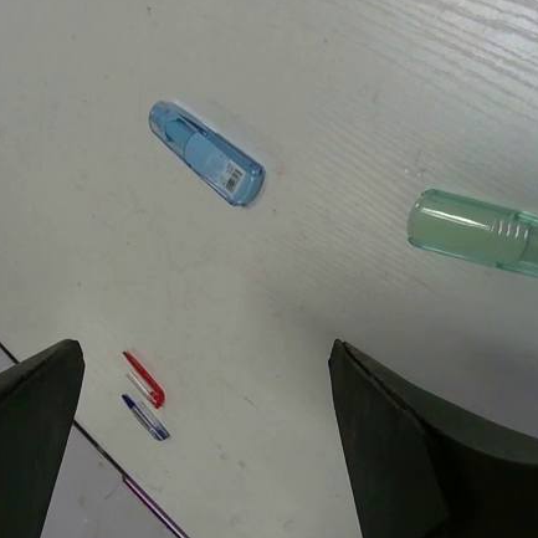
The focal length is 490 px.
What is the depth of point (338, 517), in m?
0.309
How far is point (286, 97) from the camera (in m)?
0.255
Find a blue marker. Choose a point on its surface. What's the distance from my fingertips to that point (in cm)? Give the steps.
Where the fingertips would meet: pixel (205, 352), depth ≈ 14.9 cm
Blue marker: pixel (227, 169), depth ≈ 27.3 cm
Forward = object depth - fingertip depth = 27.3 - 14.9 = 12.4 cm
Right of the fingertips ≈ 0.7 cm
Down from the fingertips ≈ -8.9 cm
Straight-line distance = √(forward² + right² + down²) = √(12.4² + 0.7² + (-8.9)²) = 15.3 cm
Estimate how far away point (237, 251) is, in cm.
29.9
